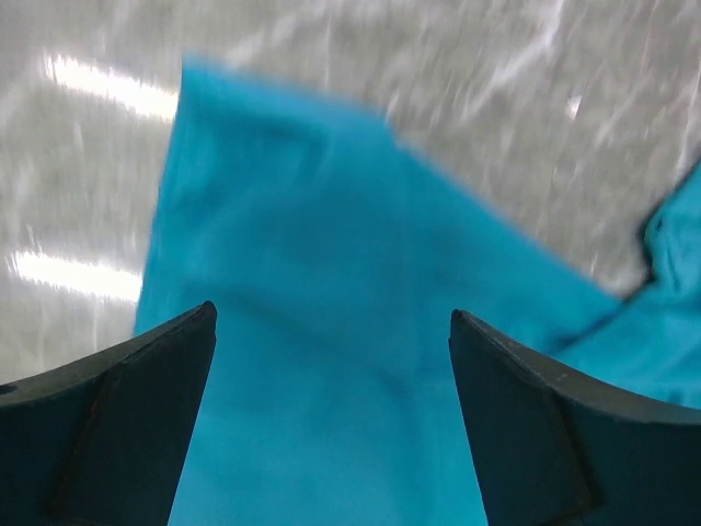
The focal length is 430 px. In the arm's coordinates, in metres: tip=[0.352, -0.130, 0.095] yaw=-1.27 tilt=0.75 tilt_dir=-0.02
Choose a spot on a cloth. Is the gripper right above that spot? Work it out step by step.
Cloth: pixel (334, 251)
Going straight down, the gripper lands at: (296, 273)
Gap right in the image ~ 0.019 m
Gap up in the image ~ 0.012 m
Image right, in the arm's axes = (cos(yaw), sin(yaw)) = (cos(-1.27), sin(-1.27)) = (0.296, -0.955)
Image up, in the arm's axes = (-sin(yaw), cos(yaw)) = (0.955, 0.296)
Move = gap right * image right + gap up * image up = 0.019 * (0.296, -0.955) + 0.012 * (0.955, 0.296) = (0.017, -0.015) m
Target = tip + move = (0.352, -0.130) + (0.017, -0.015) = (0.369, -0.145) m
Distance to move = sqrt(0.017**2 + (-0.015)**2) = 0.023 m
Lined up (within 0.02 m)? 0.023 >= 0.02, so no
